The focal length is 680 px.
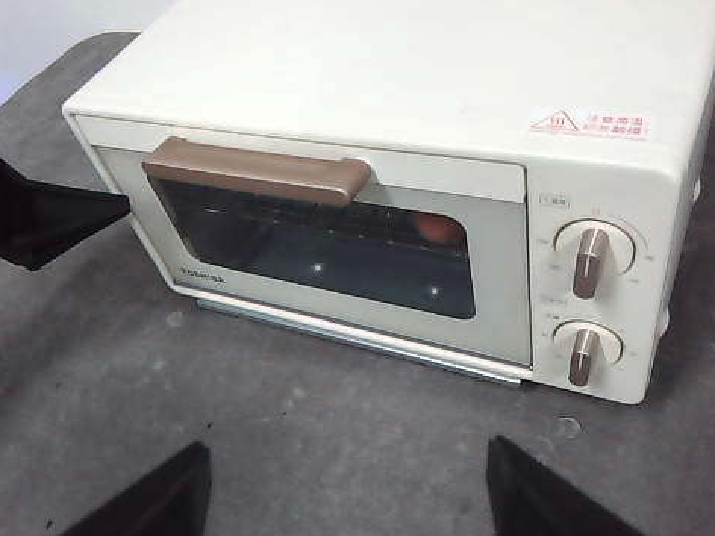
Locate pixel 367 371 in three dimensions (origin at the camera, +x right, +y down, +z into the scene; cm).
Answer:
(0.7, 7.6, 49.5)

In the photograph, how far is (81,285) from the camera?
625mm

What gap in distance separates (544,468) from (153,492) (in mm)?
59

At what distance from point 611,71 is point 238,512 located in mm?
337

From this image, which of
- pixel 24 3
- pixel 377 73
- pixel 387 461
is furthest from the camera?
pixel 24 3

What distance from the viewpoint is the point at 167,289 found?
1.967 feet

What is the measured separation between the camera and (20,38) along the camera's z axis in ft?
3.481

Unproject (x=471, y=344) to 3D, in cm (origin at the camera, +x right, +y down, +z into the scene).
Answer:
(7.3, 4.9, 43.7)

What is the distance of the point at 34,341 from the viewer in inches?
23.08

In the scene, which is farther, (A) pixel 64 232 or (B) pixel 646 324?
(A) pixel 64 232

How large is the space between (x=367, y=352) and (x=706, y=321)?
234mm

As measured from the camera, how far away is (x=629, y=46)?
1.150ft

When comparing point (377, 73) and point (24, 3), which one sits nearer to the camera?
point (377, 73)

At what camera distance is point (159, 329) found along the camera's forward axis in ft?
1.863

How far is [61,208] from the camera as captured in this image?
46.3cm

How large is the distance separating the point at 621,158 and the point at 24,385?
483 mm

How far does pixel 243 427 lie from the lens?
482mm

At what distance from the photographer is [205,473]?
0.385ft

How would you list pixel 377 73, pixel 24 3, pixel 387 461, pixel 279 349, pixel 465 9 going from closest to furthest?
pixel 377 73 < pixel 465 9 < pixel 387 461 < pixel 279 349 < pixel 24 3

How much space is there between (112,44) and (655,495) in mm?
889

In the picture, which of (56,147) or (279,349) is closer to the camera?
(279,349)

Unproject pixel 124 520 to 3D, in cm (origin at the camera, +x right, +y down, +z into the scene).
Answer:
(-3.1, 3.4, 8.9)

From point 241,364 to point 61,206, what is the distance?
17.1cm
